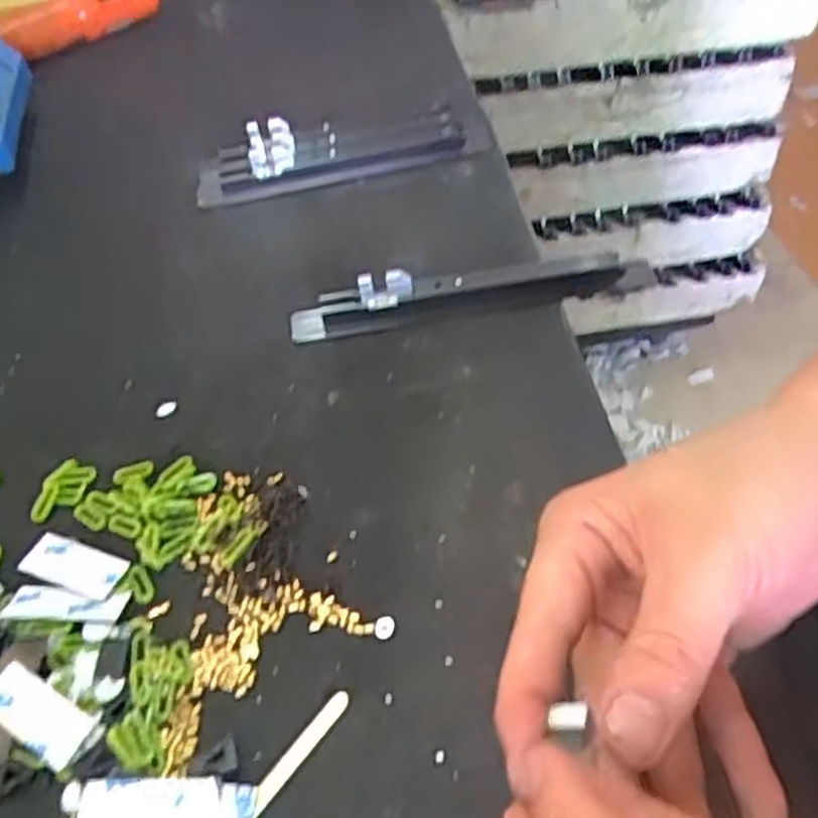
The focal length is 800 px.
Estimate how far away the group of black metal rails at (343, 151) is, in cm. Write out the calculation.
Opposite edges: (197, 175), (477, 119)
Physical size: about 20.3 cm
Apparent size = sqrt((477 - 197)^2 + (175 - 119)^2) = 286 px
Depth = focal length * physical size / apparent size = 800 * 20.3 / 286 = 56.8 cm
